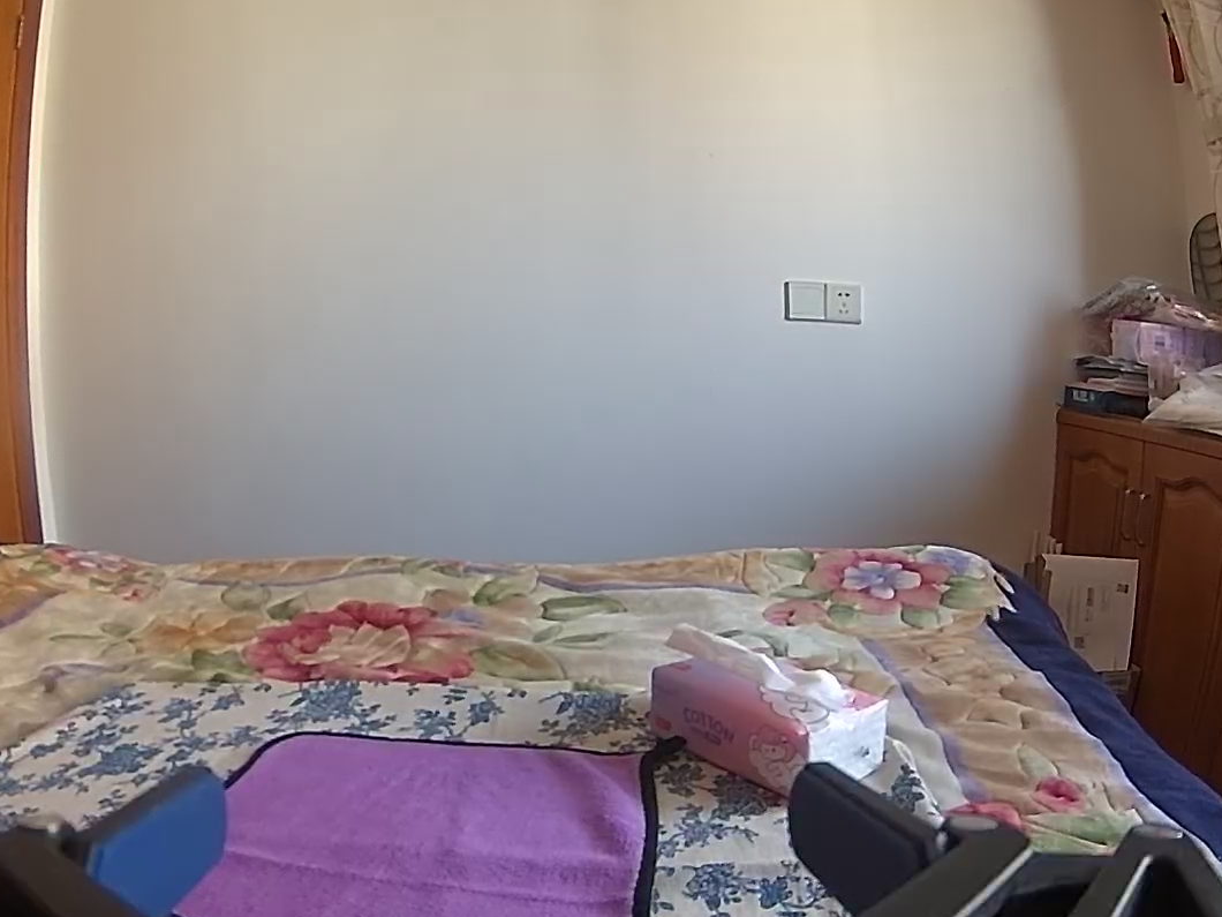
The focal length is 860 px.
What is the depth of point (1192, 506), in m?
1.12
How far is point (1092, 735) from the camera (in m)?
0.61
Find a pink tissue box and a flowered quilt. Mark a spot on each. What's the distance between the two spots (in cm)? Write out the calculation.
Pink tissue box: pixel (753, 733), depth ≈ 53.5 cm
Flowered quilt: pixel (81, 649), depth ≈ 86.8 cm
Difference across the image ≈ 63.9 cm
Depth difference = 86.8 - 53.5 = 33.3 cm
Total distance = √(difference across the image² + depth difference²) = √(63.9² + 33.3²) = 72.1 cm
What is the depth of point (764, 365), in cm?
173.0
